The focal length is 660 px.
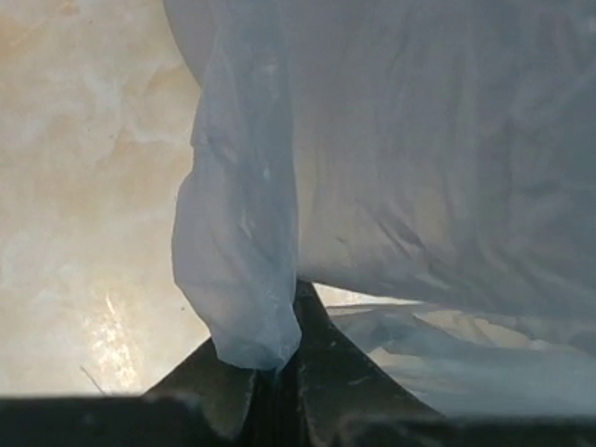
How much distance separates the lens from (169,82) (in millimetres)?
282

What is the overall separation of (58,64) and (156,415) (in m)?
0.26

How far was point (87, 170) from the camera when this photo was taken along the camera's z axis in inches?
10.81

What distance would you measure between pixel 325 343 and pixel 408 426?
67 millimetres

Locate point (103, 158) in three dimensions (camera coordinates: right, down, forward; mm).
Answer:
(-83, -28, 277)

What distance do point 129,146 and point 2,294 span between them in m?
0.08

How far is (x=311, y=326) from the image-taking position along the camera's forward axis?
0.360 feet

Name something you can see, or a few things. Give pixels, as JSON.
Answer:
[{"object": "bag", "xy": [537, 76]}]

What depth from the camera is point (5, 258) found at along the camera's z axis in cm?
26.7

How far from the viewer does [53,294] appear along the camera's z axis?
10.86 inches

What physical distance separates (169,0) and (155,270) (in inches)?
4.64

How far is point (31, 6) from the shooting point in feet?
0.85

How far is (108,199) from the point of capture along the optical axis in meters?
0.28

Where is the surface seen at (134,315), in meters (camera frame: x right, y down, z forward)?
(-0.072, 0.041, 0.289)

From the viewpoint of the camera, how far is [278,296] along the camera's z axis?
4.82 inches
